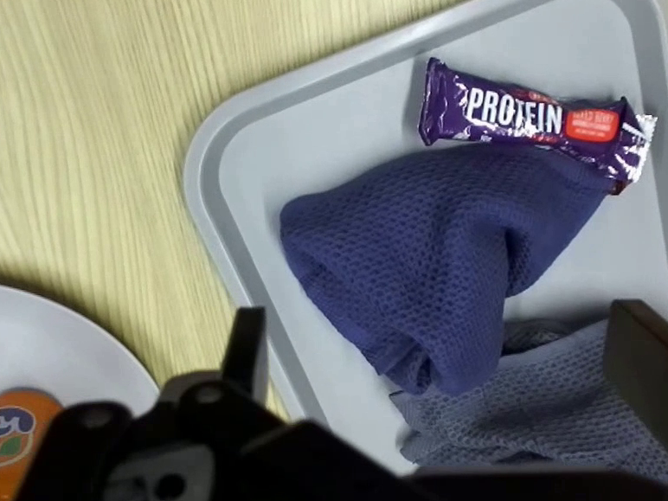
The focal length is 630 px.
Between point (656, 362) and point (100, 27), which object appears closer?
point (656, 362)

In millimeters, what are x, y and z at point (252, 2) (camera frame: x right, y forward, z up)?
(-46, 351, 138)

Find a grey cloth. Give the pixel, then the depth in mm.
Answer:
(538,404), 412 mm

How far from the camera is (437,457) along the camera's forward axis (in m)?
0.446

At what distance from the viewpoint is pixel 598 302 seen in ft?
1.488

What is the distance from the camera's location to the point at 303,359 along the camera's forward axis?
17.17 inches

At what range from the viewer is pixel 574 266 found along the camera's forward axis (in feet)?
1.443

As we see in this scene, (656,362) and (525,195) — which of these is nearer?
(656,362)

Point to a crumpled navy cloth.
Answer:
[426, 255]

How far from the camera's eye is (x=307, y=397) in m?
0.440

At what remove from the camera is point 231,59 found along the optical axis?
36.0 cm

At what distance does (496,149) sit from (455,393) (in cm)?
14.9

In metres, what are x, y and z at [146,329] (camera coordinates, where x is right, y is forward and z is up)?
(-0.124, 0.414, -0.052)

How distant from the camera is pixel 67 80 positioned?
13.82 inches

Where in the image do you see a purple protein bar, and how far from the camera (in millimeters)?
(524, 118), 369 millimeters

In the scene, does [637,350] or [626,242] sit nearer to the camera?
[637,350]

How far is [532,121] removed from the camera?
36.9cm

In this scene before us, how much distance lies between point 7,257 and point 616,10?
0.396 meters

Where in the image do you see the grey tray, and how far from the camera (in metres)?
[313,100], 0.373 metres

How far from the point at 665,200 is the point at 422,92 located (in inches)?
7.25

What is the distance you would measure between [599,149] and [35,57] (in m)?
0.329
